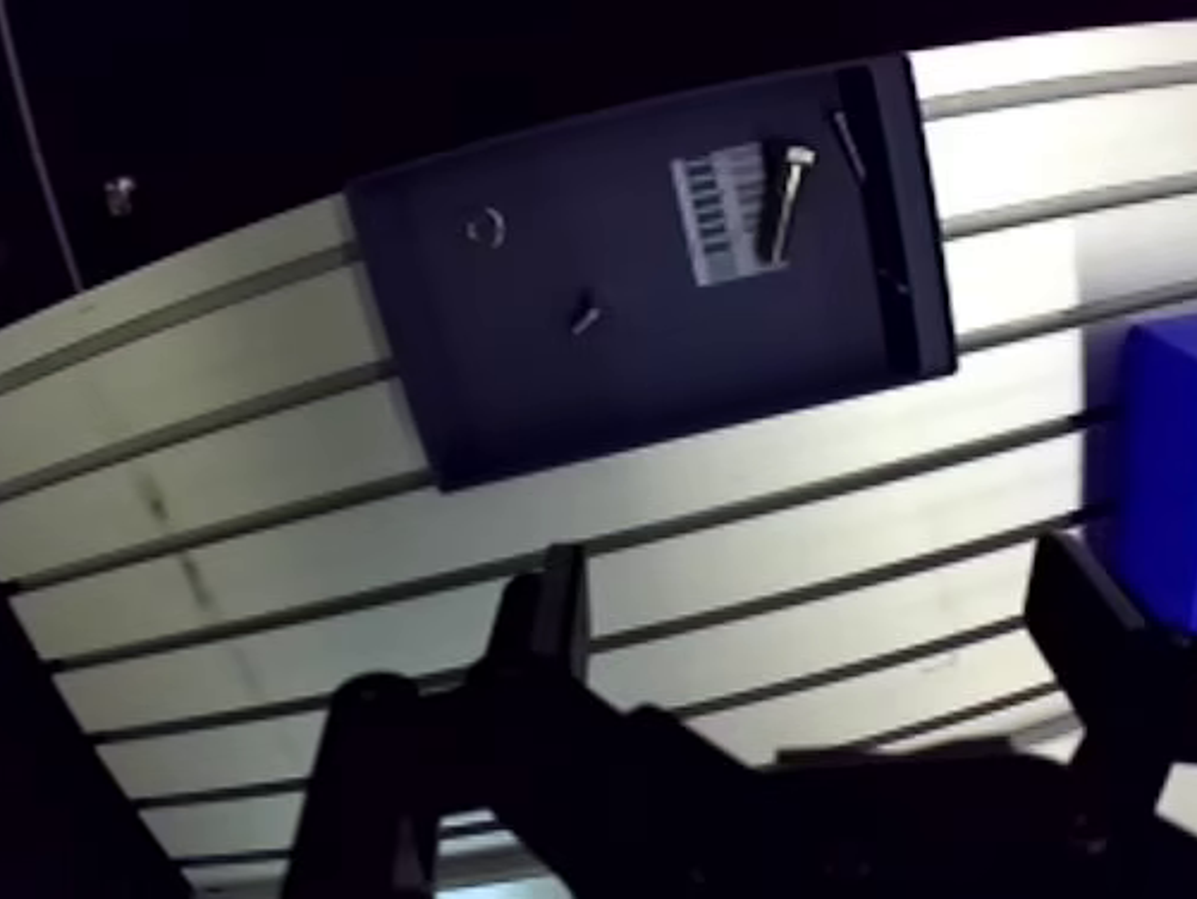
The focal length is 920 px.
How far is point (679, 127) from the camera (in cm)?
32.8
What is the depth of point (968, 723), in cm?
45.3
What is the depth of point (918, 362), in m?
0.347
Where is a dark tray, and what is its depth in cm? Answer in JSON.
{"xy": [531, 228], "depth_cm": 34.0}
